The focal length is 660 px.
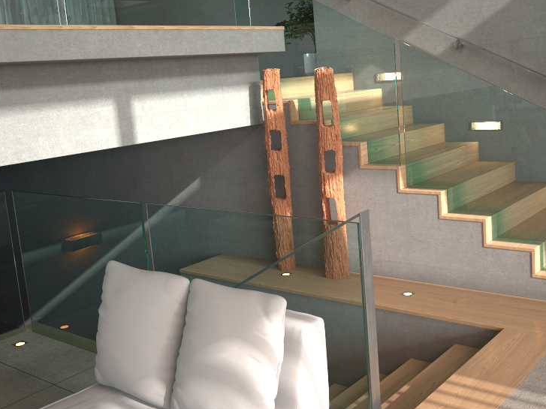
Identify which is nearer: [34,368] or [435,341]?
[34,368]

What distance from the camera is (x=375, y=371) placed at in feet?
9.93

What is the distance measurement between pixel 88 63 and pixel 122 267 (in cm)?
201

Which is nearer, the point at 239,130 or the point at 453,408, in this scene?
the point at 453,408

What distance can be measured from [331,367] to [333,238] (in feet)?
1.93

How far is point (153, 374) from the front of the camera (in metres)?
2.50

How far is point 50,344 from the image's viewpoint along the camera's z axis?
14.2ft

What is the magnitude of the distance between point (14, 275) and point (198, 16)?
2222 mm

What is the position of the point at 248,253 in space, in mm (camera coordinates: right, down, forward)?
(-111, 226, 3095)

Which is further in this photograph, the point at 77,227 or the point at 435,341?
the point at 435,341

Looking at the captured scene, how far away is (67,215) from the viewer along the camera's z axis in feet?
13.3

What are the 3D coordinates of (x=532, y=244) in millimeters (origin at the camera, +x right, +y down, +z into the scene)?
(1725, 264, 4376)

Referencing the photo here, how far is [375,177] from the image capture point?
4.97 metres

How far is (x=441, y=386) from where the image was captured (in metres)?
3.32

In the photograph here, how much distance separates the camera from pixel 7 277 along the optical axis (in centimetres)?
449

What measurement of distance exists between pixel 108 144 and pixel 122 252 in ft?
3.21

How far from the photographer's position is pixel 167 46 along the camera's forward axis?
436 centimetres

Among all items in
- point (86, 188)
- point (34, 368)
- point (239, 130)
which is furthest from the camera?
point (86, 188)

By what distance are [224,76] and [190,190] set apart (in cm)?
151

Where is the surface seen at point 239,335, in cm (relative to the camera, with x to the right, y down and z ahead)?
(-11, 43, 222)

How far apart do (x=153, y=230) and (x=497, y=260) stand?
7.75ft

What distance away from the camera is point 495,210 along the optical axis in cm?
450

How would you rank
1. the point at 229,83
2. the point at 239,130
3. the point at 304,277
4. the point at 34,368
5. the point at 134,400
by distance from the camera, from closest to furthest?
the point at 134,400 < the point at 304,277 < the point at 34,368 < the point at 229,83 < the point at 239,130
